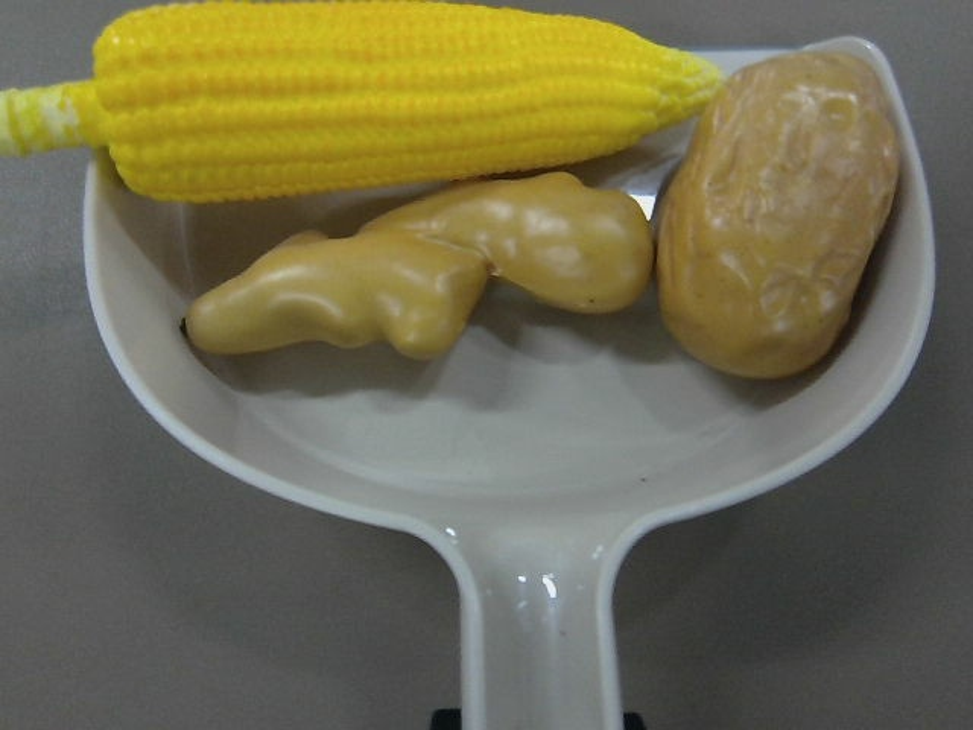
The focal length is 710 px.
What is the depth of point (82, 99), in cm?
17.2
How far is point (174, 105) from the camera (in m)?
0.17
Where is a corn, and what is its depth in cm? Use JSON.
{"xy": [215, 99], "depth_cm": 17.4}
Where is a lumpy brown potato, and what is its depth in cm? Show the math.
Pixel: (779, 198)
Opposite edges: (713, 367), (835, 54)
Size in pixels = √((835 - 713)² + (367 - 54)²) = 336 px
Actual size ≈ 8.6 cm
Depth = focal length · actual size / size in pixels = 710 · 8.6 / 336 = 18.2 cm
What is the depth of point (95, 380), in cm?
22.6
